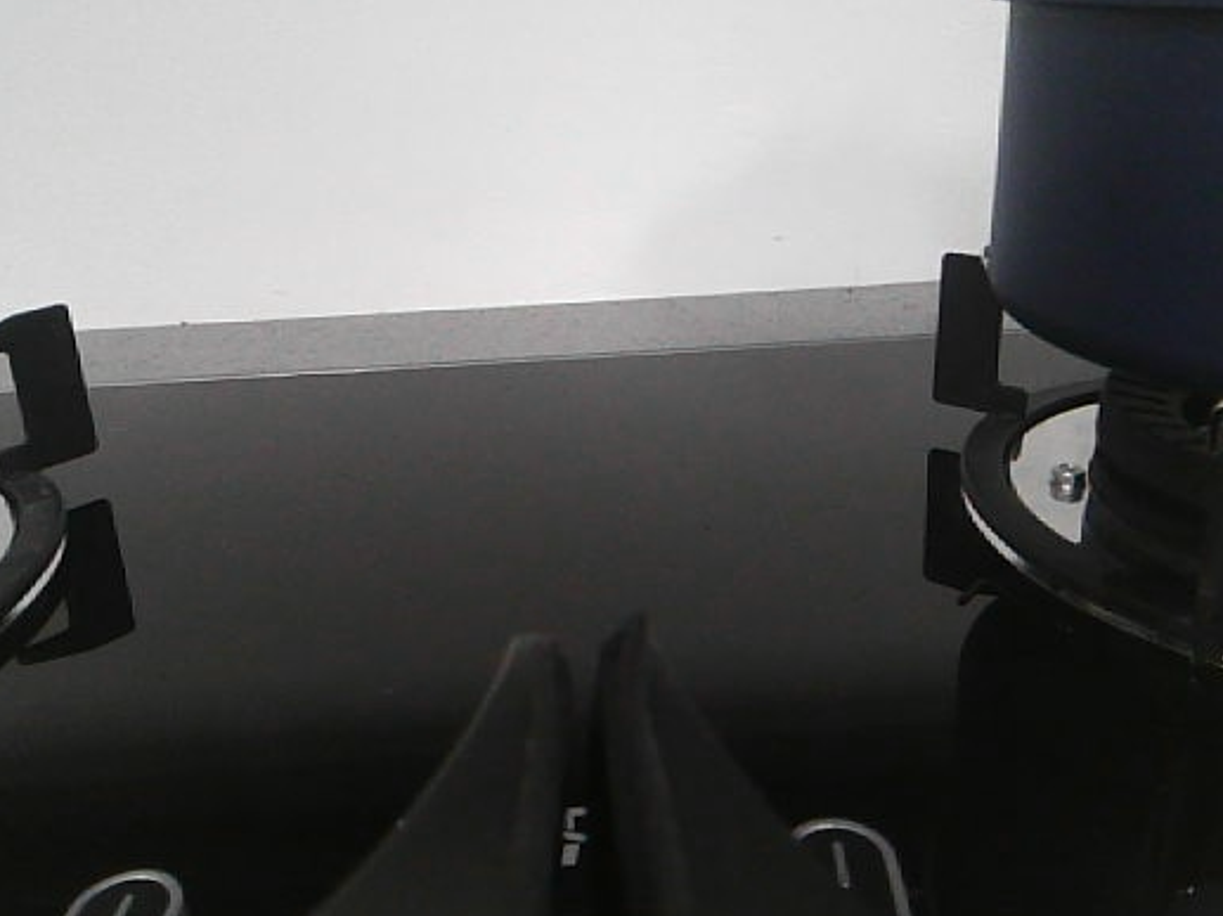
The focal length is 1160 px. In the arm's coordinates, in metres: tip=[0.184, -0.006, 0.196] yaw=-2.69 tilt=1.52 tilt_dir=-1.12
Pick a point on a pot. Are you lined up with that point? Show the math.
Pot: pixel (1176, 150)
Going straight down, the gripper lands: below the picture
Error right in the picture ≈ 0.125 m
Error up in the picture ≈ 0.146 m
Picture right, in the arm's axes = (cos(yaw), sin(yaw)) = (cos(-2.69), sin(-2.69)) = (-0.900, -0.436)
Picture up, in the arm's axes = (-sin(yaw), cos(yaw)) = (0.436, -0.900)
Move = error right × picture right + error up × picture up = 0.125 × (-0.900, -0.436) + 0.146 × (0.436, -0.900) = (-0.049, -0.186) m
Target = tip + move = (0.184, -0.006) + (-0.049, -0.186) = (0.135, -0.192) m
Distance to move = √((-0.049)² + (-0.186)²) = 0.192 m
Lined up (within 0.02 m)? 0.192 ≥ 0.02, so no
